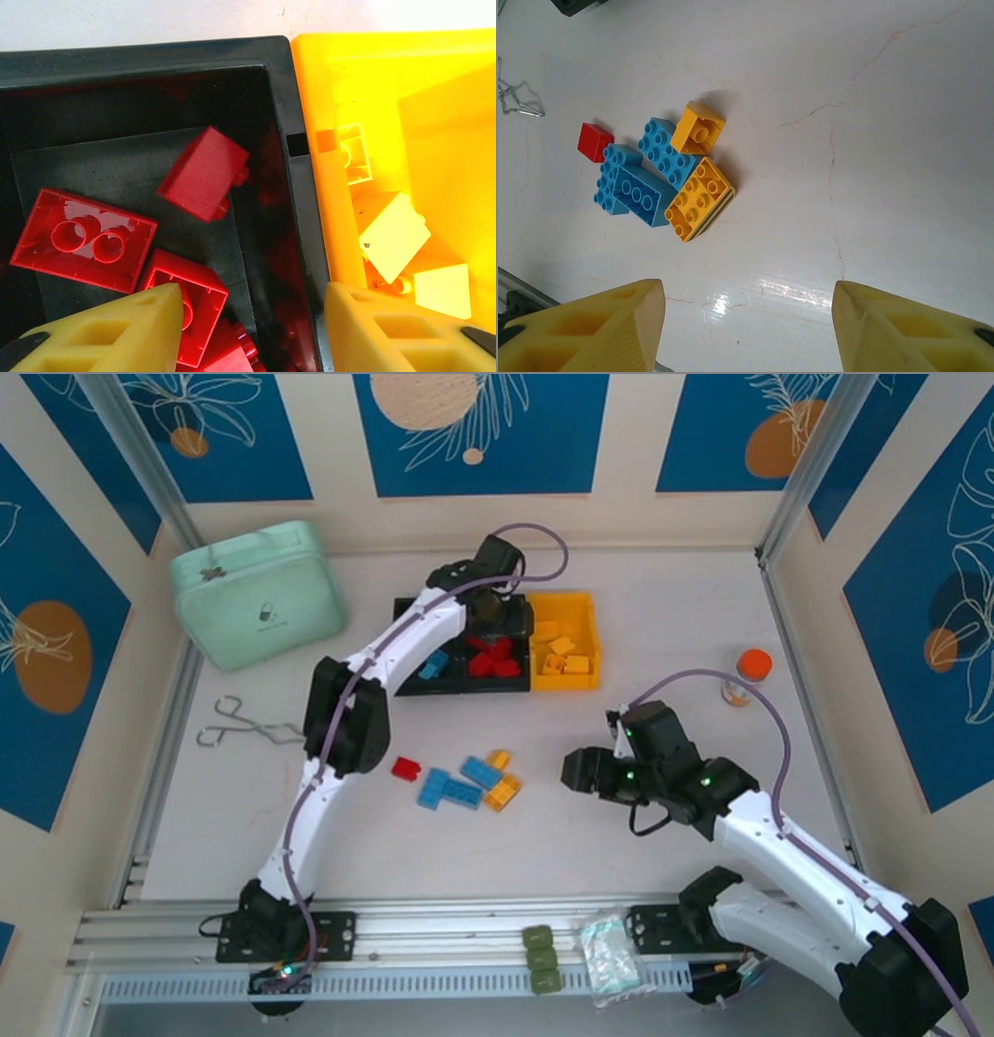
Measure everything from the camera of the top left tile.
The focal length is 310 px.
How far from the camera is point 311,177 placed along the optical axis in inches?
3.80

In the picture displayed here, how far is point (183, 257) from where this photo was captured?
0.159m

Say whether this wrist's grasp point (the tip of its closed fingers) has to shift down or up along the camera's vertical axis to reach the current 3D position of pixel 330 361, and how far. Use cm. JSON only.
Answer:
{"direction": "down", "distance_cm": 2.2}

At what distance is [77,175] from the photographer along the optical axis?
14.5 centimetres

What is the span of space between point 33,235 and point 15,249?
0.040 ft

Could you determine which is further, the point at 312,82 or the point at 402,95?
the point at 402,95

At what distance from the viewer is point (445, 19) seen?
215 mm

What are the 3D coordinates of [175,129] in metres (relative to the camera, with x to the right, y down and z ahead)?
(-0.037, -0.029, 0.157)

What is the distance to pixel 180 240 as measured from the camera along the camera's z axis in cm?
15.8

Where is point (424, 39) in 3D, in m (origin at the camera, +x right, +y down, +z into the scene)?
(0.065, -0.054, 0.112)

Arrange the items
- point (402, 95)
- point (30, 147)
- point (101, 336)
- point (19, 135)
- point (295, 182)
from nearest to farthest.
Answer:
point (101, 336) < point (295, 182) < point (19, 135) < point (30, 147) < point (402, 95)

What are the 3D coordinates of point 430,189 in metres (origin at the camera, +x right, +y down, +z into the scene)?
(0.113, 0.002, 0.188)

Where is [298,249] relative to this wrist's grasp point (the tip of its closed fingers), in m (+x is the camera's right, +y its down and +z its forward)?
(0.014, -0.015, 0.003)

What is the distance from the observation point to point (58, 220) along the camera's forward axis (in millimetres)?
133

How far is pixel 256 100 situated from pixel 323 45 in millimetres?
27

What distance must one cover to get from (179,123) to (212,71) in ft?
0.204

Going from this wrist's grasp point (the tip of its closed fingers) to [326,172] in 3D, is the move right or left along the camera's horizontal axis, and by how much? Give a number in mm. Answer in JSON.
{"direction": "right", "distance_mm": 23}

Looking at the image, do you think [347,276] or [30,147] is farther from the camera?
[30,147]

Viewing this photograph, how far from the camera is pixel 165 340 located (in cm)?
7.8

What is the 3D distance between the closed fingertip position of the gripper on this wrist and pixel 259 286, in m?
0.056

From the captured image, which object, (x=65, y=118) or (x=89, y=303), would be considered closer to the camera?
(x=65, y=118)

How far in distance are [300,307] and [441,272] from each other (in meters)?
0.110

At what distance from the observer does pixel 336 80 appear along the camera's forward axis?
0.396 feet

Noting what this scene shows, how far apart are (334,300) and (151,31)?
6.11 inches

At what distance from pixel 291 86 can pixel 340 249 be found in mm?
54

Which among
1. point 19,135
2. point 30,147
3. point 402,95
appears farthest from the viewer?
point 402,95

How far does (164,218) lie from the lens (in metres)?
0.156
